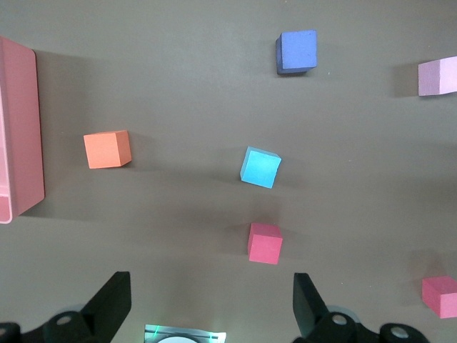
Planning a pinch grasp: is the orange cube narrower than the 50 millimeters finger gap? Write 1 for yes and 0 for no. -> 0
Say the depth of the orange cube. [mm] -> 504 millimeters
